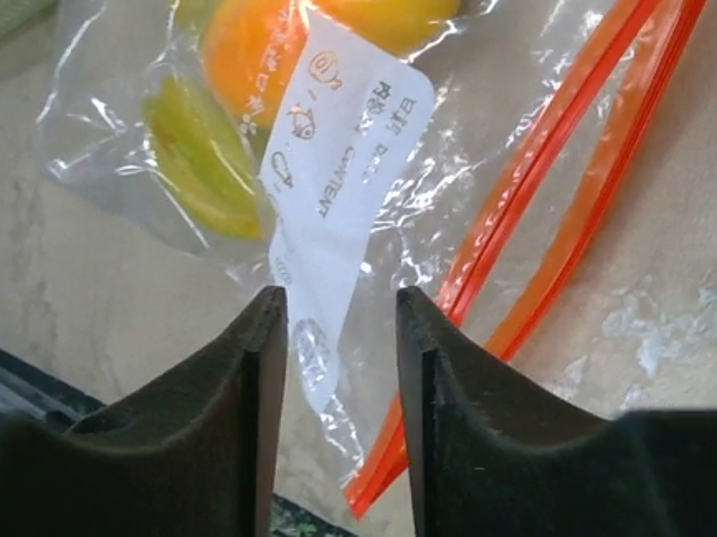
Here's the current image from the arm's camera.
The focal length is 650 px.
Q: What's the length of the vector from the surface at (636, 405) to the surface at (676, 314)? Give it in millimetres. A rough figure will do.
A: It comes to 34 millimeters.
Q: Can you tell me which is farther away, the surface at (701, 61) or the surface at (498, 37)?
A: Looks like the surface at (498, 37).
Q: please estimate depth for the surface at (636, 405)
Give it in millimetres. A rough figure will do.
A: It's about 213 millimeters away.
